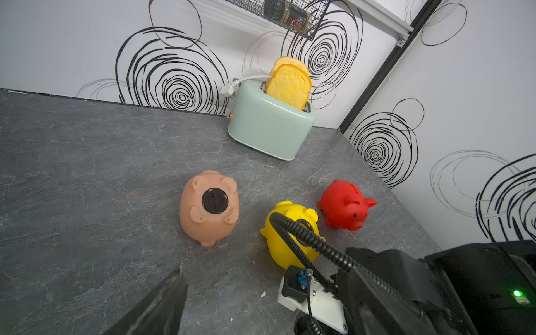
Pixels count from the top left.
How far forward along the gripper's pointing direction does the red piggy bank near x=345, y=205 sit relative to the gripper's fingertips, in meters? 0.295 m.
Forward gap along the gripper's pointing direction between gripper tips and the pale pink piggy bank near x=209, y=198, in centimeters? 19.6 cm.
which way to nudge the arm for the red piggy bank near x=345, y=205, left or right Right.
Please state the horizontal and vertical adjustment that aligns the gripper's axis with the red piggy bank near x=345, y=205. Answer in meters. 0.186 m to the right and 0.182 m down.
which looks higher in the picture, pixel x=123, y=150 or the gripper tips Pixel x=123, y=150.
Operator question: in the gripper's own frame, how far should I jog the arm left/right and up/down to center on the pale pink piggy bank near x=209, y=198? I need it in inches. 3.7 in to the left and 3.7 in down.
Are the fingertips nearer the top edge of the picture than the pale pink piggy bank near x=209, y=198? No.
